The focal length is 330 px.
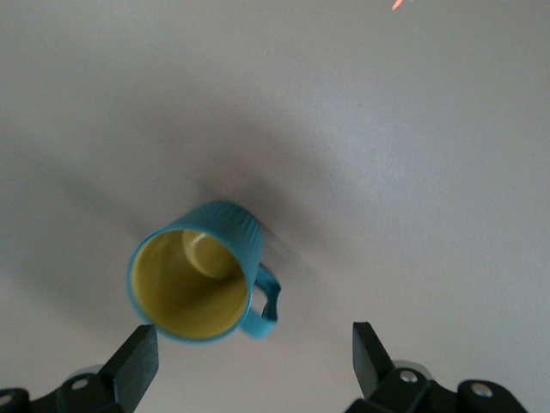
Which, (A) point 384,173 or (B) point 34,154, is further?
(B) point 34,154

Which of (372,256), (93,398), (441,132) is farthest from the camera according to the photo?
(372,256)

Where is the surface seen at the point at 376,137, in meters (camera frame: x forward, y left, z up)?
(0.273, -0.082, 0.058)

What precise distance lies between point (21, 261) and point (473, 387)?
38.1cm

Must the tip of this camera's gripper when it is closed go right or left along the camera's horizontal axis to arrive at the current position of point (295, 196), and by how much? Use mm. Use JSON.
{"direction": "right", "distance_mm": 26}

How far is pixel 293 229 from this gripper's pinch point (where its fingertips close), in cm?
13.9

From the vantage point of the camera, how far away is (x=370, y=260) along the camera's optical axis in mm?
294

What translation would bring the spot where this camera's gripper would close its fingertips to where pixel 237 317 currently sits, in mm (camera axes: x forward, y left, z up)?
(56, 15, -13)

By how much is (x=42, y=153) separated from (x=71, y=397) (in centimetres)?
27.3

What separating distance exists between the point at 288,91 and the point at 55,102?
20.4cm

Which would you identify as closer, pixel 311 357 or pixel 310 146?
pixel 310 146

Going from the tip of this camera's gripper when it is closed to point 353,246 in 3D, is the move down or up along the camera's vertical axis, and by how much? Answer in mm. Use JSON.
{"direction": "up", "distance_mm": 26}

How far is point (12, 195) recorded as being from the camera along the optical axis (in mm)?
309

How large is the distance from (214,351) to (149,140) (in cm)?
20.8

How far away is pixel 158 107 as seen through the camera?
0.282 meters

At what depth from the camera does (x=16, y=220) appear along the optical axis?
1.029 feet

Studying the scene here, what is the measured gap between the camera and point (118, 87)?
282 millimetres

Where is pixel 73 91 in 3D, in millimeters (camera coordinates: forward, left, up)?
(285, 176, 101)

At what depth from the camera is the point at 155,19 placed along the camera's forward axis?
0.268 metres

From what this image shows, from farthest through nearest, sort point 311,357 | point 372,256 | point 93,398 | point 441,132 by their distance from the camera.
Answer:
point 311,357, point 372,256, point 441,132, point 93,398

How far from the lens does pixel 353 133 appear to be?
0.898 ft

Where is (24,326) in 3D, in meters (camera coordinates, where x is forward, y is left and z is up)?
(0.337, 0.258, -0.121)

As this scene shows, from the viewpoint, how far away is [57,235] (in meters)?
0.313

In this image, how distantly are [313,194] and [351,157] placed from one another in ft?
0.143

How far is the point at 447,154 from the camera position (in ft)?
0.889

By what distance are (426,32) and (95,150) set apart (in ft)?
0.958

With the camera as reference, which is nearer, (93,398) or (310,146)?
(93,398)
